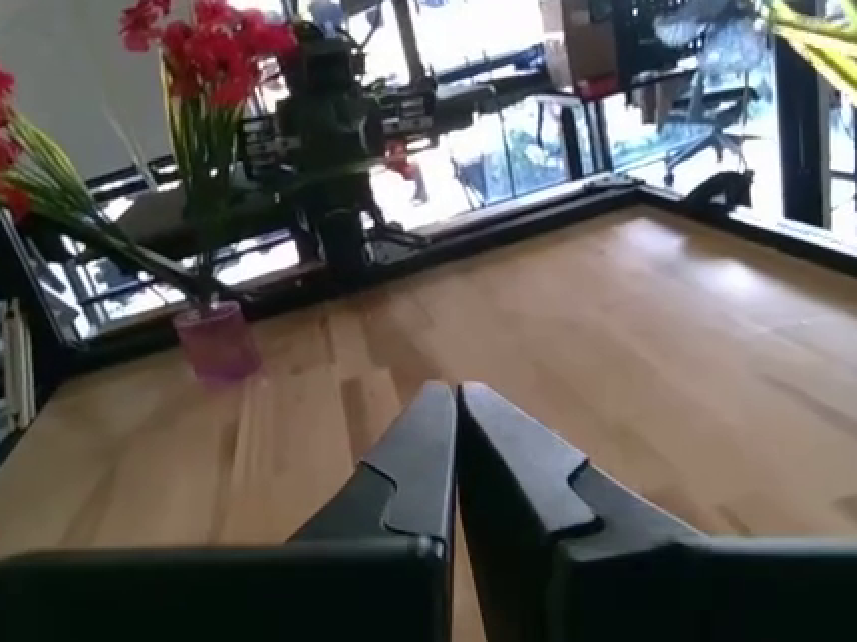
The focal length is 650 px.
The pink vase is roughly 0.064 meters across.
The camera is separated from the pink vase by 0.607 meters.
